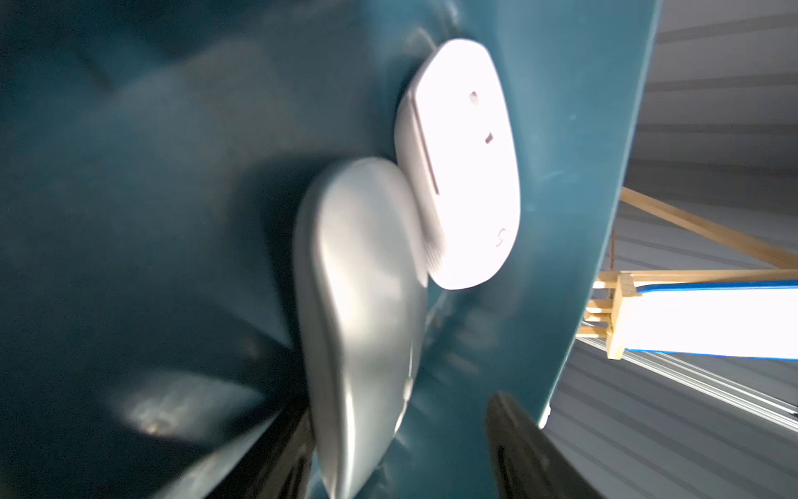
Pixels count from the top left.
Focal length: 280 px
Carrying the storage box at 172,216 to the white mouse at 466,172 means a horizontal move to the right in the frame.
the on-screen vertical direction for getting the white mouse at 466,172 to the grey mouse at 358,302 is down
the storage box at 172,216 is the destination; in depth from the camera, the white mouse at 466,172 goes closer
Looking at the gripper, you'd find the grey mouse at 358,302 off to the left in this shot.
